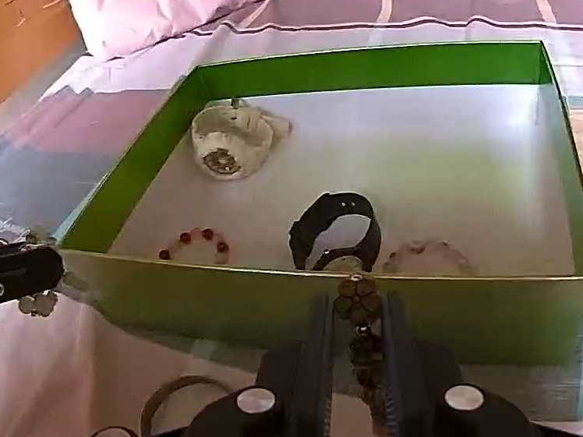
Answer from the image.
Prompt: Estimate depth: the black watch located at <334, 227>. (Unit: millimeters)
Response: 314

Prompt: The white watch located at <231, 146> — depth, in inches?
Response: 14

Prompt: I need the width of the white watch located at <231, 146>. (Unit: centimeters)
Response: 7

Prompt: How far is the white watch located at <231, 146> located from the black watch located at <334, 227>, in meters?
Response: 0.10

